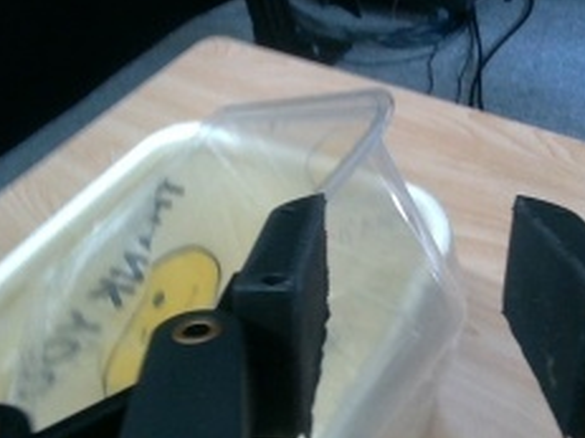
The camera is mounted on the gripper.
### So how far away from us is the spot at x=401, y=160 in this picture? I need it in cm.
43.4 cm

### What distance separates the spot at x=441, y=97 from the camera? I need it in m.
1.424 m

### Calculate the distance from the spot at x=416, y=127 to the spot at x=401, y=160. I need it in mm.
41 mm

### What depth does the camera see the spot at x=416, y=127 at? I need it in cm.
45.4 cm

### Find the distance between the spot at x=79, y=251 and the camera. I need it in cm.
25.2 cm

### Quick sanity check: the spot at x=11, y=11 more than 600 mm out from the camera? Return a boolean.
true

